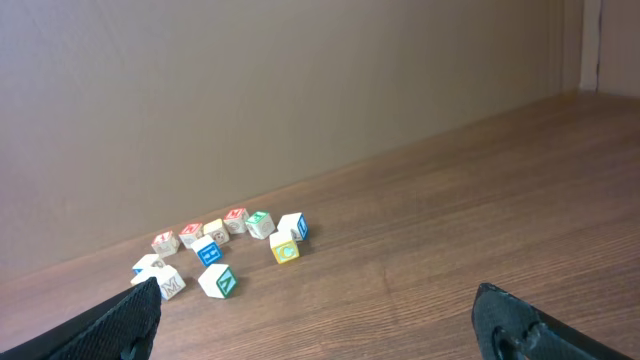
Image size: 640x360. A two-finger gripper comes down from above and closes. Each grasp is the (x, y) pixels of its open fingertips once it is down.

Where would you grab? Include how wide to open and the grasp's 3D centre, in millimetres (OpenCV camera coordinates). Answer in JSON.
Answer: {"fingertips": [[203, 299], [238, 273]], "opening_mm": 52, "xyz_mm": [-122, 137, 413]}

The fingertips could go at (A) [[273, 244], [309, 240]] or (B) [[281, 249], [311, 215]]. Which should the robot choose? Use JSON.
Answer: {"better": "A", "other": "finger_hits_object"}

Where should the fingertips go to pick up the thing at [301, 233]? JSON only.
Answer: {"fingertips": [[263, 247], [317, 238]]}

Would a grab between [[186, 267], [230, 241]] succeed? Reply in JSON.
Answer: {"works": true}

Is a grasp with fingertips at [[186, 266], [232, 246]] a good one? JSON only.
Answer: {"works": true}

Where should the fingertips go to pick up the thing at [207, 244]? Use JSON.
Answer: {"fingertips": [[193, 264], [225, 245]]}

